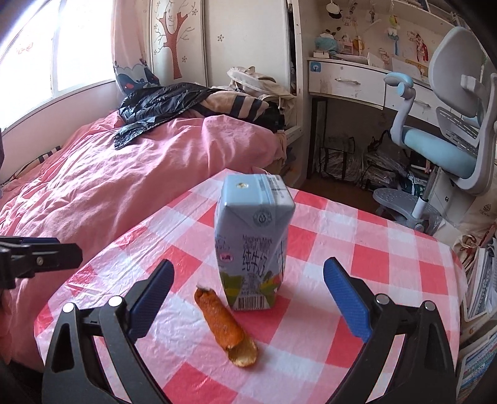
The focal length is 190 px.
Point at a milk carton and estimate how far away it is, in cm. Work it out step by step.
Position in the image: (253, 245)
Opposite edges: (214, 234), (286, 246)
Apparent size = √((286 − 214)² + (246 − 234)²) = 73 px
Physical size ≈ 5.2 cm
Depth = focal length × physical size / apparent size = 190 × 5.2 / 73 = 13.5 cm
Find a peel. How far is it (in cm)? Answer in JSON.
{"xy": [225, 326], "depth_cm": 14.6}
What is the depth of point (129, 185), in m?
0.312
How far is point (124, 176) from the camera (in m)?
0.315
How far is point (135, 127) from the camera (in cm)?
51.3
